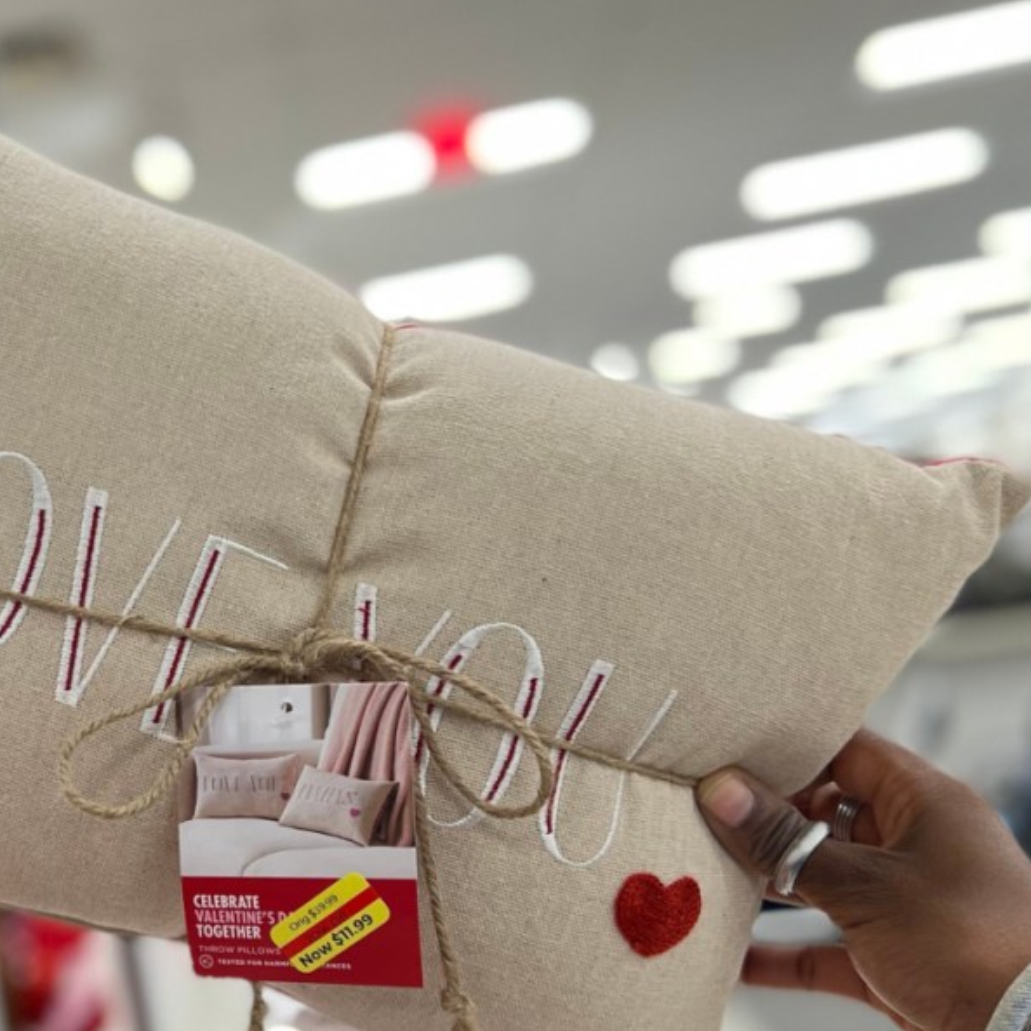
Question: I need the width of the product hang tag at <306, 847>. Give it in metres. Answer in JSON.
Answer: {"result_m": 0.087}

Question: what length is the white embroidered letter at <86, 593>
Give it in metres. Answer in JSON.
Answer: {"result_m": 0.081}

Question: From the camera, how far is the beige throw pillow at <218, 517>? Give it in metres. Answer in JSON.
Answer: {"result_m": 0.613}

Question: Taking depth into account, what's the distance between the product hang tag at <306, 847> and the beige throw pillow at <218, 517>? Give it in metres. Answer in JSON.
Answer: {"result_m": 0.128}

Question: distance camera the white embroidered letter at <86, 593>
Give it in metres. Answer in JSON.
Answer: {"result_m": 0.611}

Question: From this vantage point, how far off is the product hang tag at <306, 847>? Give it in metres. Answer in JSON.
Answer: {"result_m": 0.587}

